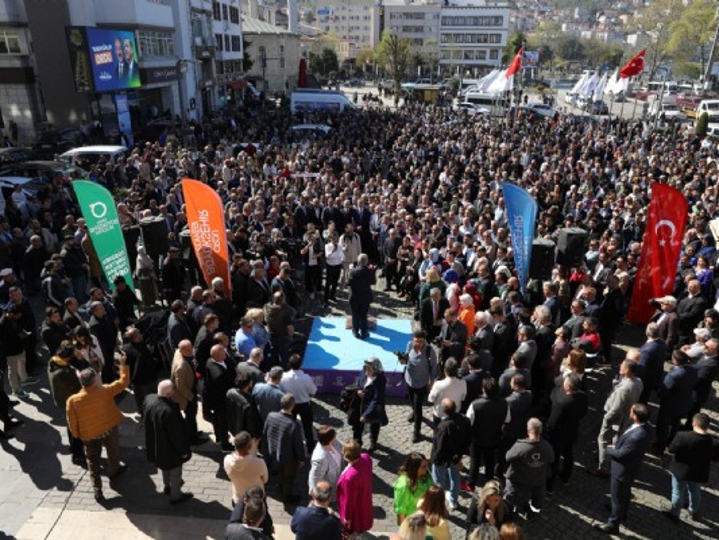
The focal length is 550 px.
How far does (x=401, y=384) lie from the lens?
28.4 ft

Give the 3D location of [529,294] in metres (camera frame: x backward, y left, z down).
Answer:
(-9.89, -3.03, 0.44)

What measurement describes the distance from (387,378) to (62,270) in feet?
21.6

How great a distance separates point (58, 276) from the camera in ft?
32.5

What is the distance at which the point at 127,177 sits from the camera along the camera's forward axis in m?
19.1

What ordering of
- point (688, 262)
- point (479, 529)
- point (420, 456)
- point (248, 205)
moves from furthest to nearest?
point (248, 205) → point (688, 262) → point (420, 456) → point (479, 529)

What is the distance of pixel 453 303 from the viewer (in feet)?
30.4

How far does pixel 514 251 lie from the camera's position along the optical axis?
936 cm

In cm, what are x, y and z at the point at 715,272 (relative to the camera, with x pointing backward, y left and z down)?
(-1070, -687, 4)

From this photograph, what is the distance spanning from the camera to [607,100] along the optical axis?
6648cm

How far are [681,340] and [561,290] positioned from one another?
94.8 inches

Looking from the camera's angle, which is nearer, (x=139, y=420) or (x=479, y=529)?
(x=479, y=529)

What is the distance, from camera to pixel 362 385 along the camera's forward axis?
698 centimetres

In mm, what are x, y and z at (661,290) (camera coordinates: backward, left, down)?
(-9895, -5396, 372)

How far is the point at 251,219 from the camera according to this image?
12.8 m

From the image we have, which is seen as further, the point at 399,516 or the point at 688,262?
the point at 688,262

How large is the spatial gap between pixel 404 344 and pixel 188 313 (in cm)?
366

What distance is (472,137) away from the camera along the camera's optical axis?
2636 cm

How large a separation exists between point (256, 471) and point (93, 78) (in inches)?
1145

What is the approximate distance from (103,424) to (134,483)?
976 mm

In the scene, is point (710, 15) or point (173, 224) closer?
point (173, 224)

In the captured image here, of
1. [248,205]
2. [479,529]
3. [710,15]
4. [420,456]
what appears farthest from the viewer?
[710,15]

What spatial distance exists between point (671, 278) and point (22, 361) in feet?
35.6
